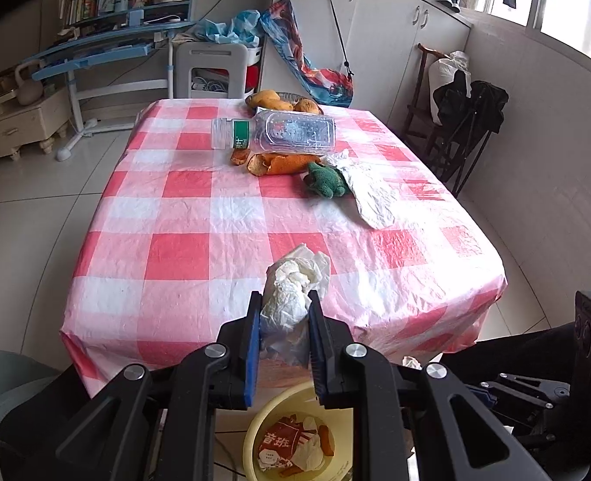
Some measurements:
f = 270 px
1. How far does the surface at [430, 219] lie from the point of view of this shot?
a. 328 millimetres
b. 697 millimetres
a
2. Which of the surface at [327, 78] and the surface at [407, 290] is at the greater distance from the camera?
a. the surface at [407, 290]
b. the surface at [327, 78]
b
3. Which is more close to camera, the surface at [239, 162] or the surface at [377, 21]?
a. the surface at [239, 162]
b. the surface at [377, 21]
a
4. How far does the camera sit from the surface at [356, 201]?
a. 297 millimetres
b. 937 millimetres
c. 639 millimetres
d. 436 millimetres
a
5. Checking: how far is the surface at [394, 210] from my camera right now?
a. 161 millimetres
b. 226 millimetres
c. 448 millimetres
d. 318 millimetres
d
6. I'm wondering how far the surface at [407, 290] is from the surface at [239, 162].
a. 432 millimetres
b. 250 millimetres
b
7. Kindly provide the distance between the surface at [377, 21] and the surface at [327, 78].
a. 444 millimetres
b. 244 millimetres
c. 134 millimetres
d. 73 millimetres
a
